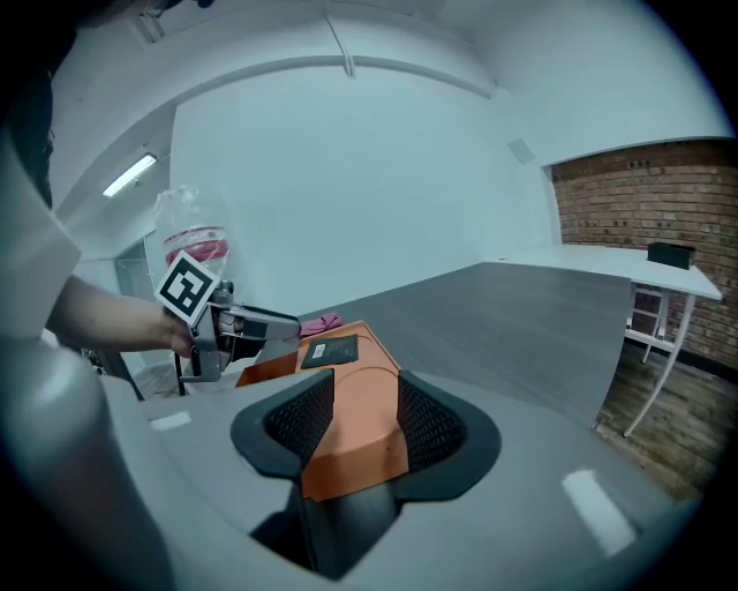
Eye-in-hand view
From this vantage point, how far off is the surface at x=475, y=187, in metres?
It's 0.823 m away.
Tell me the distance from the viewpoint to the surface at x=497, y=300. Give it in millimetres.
I'd say 432 mm.
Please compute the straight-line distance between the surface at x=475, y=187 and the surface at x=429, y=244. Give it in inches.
18.7 in or so.
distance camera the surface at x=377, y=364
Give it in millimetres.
The depth is 212 mm.
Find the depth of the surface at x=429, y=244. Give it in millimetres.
About 809 mm.
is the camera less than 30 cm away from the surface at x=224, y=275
no
